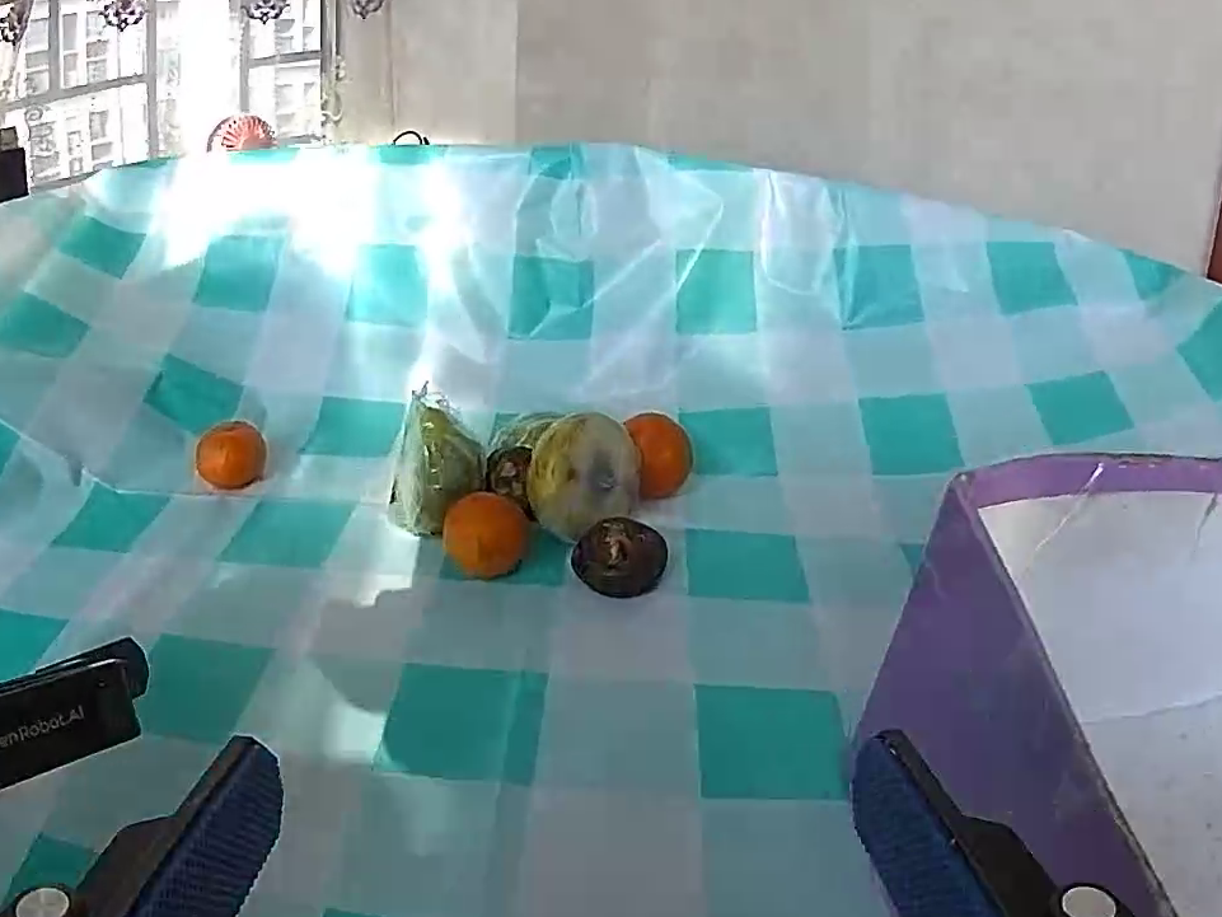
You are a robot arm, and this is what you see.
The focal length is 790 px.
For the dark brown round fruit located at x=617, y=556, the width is 39 millimetres.
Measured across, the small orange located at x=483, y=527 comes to 36 millimetres.
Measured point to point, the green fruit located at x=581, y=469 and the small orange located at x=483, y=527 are 52 millimetres apart.
